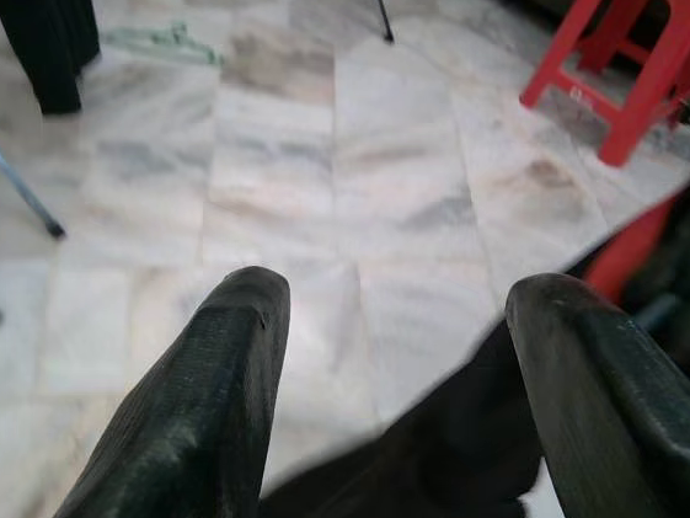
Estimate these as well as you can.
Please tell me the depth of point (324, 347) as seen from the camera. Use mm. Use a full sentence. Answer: The range from the camera to point (324, 347) is 894 millimetres.
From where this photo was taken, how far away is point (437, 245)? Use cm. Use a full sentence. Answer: Along the camera's viewing axis, point (437, 245) is 103.7 centimetres out.
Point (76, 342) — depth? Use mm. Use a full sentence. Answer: Point (76, 342) has a depth from the camera of 871 millimetres.
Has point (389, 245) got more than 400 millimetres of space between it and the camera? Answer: yes
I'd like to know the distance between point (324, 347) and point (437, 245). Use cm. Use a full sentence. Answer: The straight-line distance between point (324, 347) and point (437, 245) is 32.9 centimetres.
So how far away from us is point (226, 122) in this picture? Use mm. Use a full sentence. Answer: Point (226, 122) sits 1205 millimetres from the camera.
